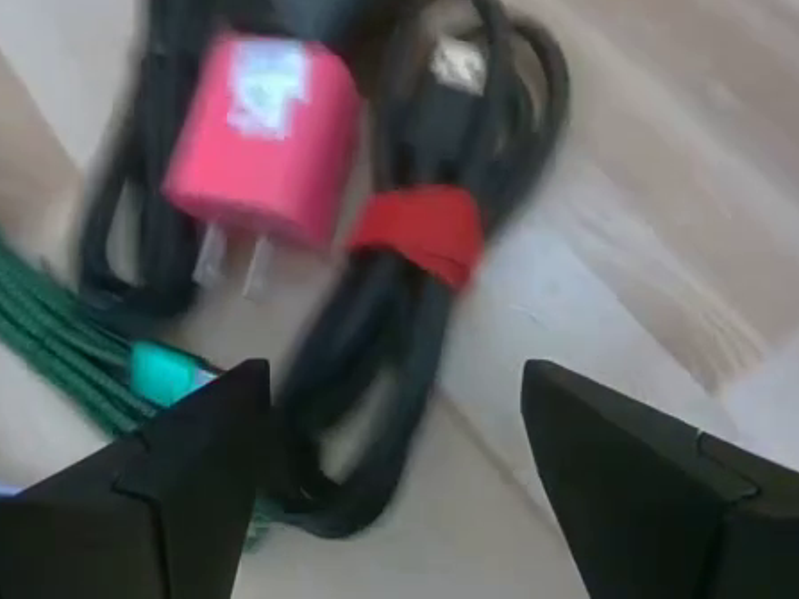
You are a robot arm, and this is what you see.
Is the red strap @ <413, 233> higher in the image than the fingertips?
Yes
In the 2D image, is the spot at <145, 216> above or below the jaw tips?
Above
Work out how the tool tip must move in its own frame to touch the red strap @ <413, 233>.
Right: 3 millimeters / up: 23 millimeters / forward: 18 millimeters
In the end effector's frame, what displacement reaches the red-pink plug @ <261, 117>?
Left: 28 millimeters / up: 45 millimeters / forward: 31 millimeters
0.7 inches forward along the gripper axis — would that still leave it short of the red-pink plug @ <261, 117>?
Yes
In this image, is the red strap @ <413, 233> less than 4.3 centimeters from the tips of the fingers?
Yes
